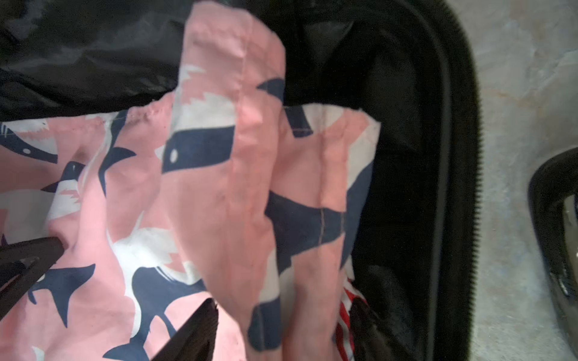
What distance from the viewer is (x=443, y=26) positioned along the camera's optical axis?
7.4 centimetres

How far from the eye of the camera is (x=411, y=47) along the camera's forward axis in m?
0.09

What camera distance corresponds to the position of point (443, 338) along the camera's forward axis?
7.7cm

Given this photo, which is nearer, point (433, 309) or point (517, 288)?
point (433, 309)

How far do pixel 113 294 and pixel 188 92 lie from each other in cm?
15.6

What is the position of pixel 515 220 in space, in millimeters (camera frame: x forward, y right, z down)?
(146, 172, 17)

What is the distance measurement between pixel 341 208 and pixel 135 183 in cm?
13.0

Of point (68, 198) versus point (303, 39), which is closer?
point (303, 39)

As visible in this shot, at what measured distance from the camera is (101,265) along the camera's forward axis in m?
0.15

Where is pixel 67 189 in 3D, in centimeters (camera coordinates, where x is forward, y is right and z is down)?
(17.1, -17.8, -0.4)

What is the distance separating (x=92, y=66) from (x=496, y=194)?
29.7cm

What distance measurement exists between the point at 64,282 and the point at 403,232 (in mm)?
241

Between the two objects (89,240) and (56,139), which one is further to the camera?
(56,139)

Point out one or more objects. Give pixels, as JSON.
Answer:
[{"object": "zipper band", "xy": [462, 156]}]

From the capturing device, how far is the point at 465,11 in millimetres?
153

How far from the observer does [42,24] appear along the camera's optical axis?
0.14 meters

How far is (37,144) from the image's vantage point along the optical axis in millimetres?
179

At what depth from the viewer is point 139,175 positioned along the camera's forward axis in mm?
134
